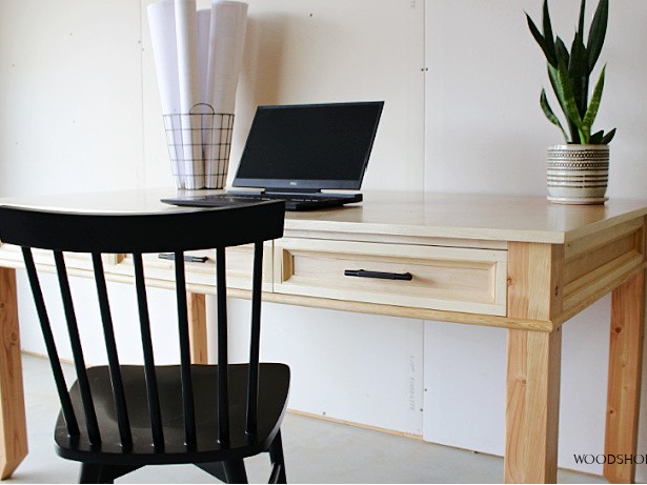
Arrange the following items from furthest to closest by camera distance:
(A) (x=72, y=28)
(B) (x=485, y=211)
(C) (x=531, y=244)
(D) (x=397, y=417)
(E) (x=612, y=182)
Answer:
1. (A) (x=72, y=28)
2. (D) (x=397, y=417)
3. (E) (x=612, y=182)
4. (B) (x=485, y=211)
5. (C) (x=531, y=244)

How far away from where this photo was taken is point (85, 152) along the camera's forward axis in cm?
289

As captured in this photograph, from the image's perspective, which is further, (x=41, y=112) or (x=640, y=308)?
(x=41, y=112)

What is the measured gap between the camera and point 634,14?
187 cm

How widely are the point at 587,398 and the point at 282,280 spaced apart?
0.94m

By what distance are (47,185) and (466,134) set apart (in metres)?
1.70

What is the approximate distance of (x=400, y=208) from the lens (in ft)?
5.63

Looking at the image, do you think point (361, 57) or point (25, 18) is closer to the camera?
point (361, 57)

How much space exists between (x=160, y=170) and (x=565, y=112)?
1.45 meters

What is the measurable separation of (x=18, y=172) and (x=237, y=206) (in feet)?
7.44

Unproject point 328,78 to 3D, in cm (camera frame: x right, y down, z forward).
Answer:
(2, -48, 232)

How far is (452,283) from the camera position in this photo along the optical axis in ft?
4.65

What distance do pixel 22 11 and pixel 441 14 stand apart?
1.72 meters

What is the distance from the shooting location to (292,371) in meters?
2.51

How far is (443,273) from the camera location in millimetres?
1426

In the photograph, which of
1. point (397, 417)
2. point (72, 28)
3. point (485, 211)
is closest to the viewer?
point (485, 211)

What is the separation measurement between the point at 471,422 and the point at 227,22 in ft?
4.33

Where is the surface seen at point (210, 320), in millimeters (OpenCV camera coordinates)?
(-374, 259, 2620)

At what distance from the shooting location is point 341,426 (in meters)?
2.41

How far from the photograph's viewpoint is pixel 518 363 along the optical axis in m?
1.34

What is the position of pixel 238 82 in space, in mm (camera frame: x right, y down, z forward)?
(-263, -494, 2438)

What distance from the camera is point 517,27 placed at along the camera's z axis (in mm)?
2013

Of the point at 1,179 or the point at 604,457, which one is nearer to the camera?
the point at 604,457
